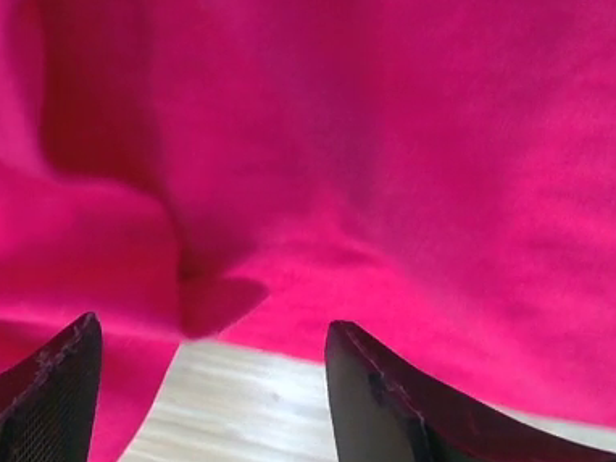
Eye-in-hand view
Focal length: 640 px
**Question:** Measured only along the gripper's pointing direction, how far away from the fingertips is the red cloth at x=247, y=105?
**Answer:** 5.3cm

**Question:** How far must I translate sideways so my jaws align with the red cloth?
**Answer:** right 0.8cm

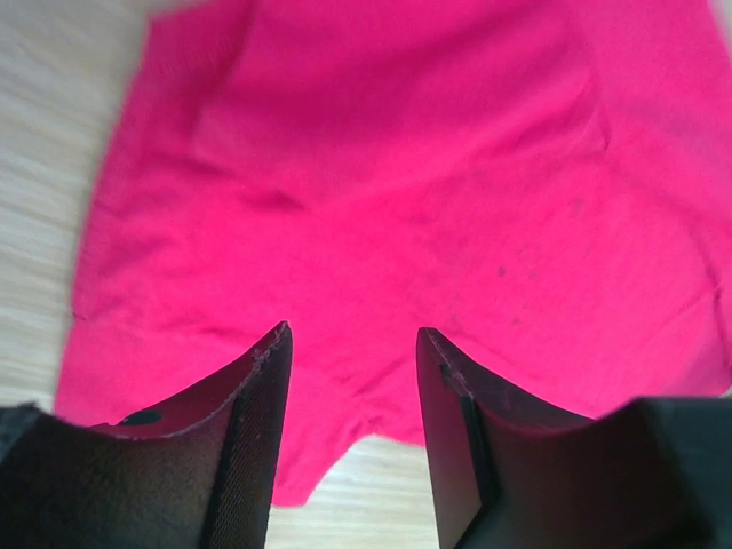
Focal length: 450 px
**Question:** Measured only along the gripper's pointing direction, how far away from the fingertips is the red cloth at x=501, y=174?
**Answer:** 12.9cm

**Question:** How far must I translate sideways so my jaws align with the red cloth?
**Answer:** right 8.2cm

